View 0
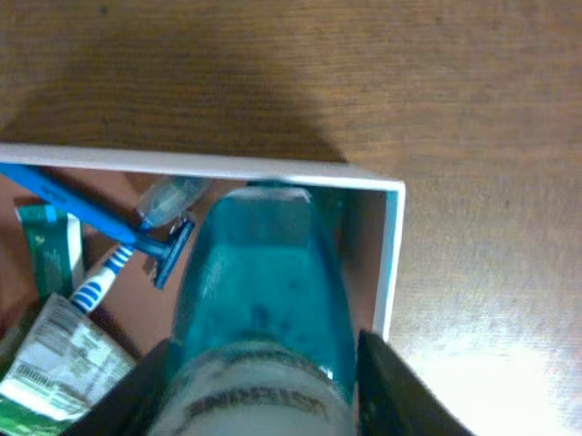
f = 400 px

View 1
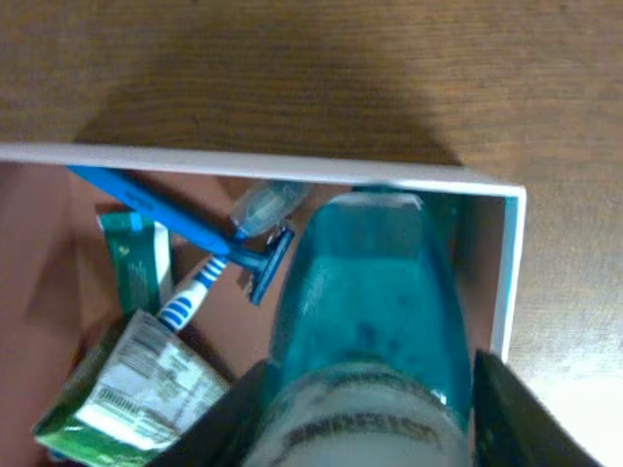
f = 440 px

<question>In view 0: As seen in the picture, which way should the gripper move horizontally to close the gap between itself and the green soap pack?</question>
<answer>left</answer>
